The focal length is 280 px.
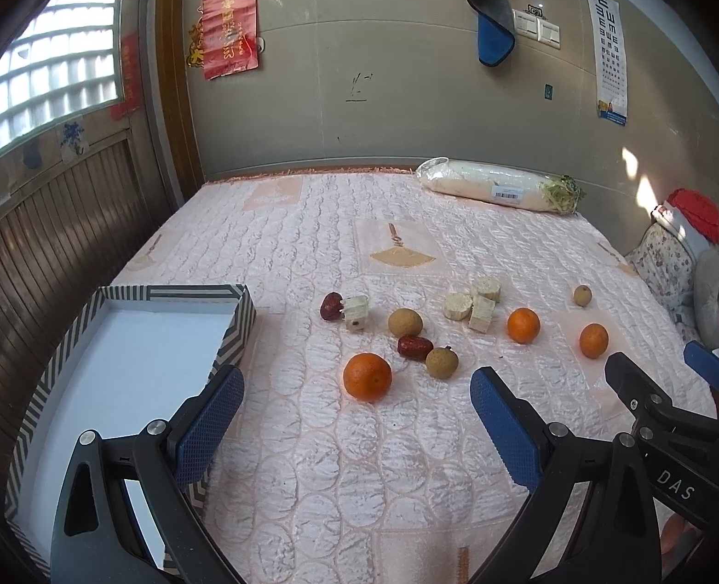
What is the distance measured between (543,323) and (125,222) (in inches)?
29.89

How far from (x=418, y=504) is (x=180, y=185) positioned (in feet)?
2.711

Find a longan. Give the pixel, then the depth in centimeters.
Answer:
[441,362], 19.6 centimeters

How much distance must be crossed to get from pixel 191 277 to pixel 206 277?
24 millimetres

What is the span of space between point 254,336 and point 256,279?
0.270ft

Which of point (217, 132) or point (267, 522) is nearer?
point (267, 522)

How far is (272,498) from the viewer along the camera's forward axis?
13.6 centimetres

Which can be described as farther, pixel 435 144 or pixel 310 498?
pixel 435 144

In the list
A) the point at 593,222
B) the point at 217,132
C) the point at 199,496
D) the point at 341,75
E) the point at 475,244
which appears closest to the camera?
the point at 199,496

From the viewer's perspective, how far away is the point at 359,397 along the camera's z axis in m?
0.182

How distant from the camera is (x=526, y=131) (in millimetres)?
620

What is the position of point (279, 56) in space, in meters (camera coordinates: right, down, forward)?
(-0.197, -0.590, 0.507)

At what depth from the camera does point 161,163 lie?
547 millimetres

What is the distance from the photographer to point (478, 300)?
0.760ft

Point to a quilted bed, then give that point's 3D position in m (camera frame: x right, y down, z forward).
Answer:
[315, 454], at (-0.029, 0.105, 0.161)

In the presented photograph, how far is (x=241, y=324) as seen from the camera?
22.1 cm

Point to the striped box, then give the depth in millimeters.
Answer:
(244, 316), 227 millimeters

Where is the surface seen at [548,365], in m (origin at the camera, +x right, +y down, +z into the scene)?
(0.166, 0.064, 0.204)

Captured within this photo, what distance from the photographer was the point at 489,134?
2.106ft

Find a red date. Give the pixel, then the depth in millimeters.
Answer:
[415,348], 213 millimeters

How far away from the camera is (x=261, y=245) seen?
1.156ft
